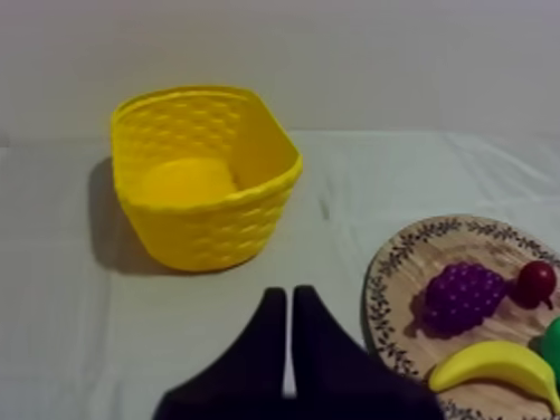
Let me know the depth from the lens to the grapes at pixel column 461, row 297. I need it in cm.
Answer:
40 cm.
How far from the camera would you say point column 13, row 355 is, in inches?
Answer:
Around 14 in.
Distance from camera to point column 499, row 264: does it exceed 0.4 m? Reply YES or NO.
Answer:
YES.
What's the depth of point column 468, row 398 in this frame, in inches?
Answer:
About 14 in from the camera.
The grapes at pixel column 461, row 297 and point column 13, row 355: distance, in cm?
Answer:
My estimate is 45 cm.
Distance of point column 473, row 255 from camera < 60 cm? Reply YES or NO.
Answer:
YES.
